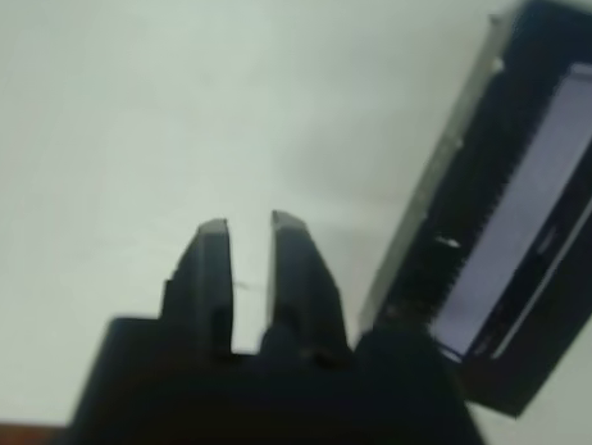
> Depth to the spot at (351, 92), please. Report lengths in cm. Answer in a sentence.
From the viewpoint of this photo, the spot at (351, 92) is 13.9 cm away.
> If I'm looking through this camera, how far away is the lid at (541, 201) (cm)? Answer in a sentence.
The camera sees the lid at (541, 201) at a depth of 11.1 cm.
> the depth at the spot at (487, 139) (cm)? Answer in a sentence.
Relative to the camera, the spot at (487, 139) sits at a depth of 11.1 cm.
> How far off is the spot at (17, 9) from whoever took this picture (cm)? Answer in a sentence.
Relative to the camera, the spot at (17, 9) sits at a depth of 15.2 cm.
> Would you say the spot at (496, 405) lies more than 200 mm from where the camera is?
No.
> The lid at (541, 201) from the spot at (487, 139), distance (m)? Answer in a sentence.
The actual distance between the lid at (541, 201) and the spot at (487, 139) is close to 0.022 m.
